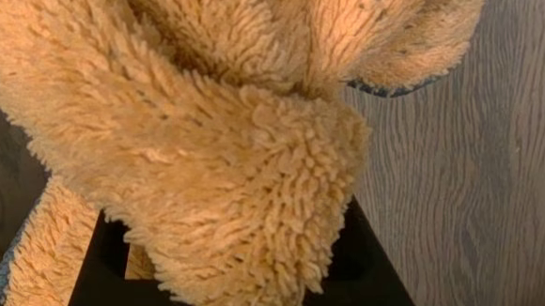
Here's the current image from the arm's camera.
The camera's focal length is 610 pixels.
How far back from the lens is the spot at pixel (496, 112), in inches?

19.4 in.

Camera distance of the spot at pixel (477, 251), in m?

0.566 m.

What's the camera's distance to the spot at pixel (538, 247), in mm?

573 mm.

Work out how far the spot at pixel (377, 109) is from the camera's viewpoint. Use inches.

18.7 in.

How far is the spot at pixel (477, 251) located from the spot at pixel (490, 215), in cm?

3.8 cm.

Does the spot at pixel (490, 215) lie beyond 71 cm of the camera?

No.

